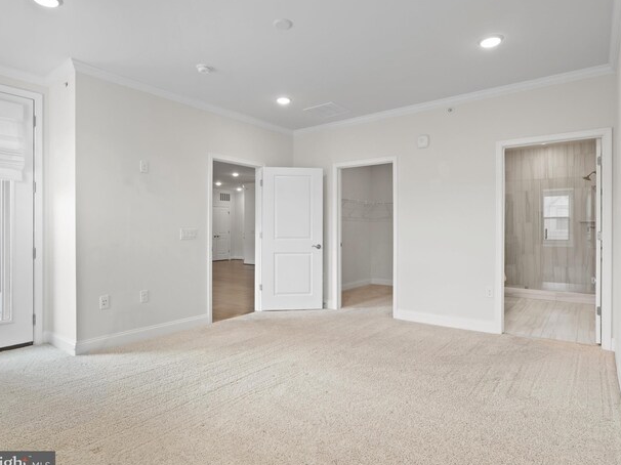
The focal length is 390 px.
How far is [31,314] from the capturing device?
3.67 metres

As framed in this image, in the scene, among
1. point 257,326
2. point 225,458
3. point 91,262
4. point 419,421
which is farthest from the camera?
point 257,326

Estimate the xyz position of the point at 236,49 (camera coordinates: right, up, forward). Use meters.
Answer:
(-0.62, 1.52, 3.19)

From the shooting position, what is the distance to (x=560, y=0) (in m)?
2.53

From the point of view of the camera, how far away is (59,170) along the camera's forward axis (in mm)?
3622

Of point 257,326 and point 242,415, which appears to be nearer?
point 242,415

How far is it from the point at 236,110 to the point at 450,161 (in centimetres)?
265

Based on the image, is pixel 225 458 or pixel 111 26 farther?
pixel 111 26

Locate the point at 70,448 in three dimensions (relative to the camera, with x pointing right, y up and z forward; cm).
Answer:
(-124, -111, 197)

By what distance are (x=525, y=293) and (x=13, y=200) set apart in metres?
7.25

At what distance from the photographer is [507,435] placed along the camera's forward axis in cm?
212

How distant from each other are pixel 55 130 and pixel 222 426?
3.23 meters

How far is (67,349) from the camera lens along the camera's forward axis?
3487mm

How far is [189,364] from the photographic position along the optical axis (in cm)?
318

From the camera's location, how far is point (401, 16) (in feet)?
8.92

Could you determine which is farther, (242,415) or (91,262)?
(91,262)

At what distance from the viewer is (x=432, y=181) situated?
4593mm

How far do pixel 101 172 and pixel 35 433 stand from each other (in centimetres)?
229

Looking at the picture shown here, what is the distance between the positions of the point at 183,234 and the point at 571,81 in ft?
13.9

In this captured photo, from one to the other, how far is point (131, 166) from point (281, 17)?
2.10 metres

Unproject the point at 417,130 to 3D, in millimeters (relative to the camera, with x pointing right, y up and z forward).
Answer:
(1300, 1239, 4706)

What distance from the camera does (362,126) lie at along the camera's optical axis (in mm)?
5170

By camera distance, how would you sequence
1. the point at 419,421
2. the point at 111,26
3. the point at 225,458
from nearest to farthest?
the point at 225,458, the point at 419,421, the point at 111,26
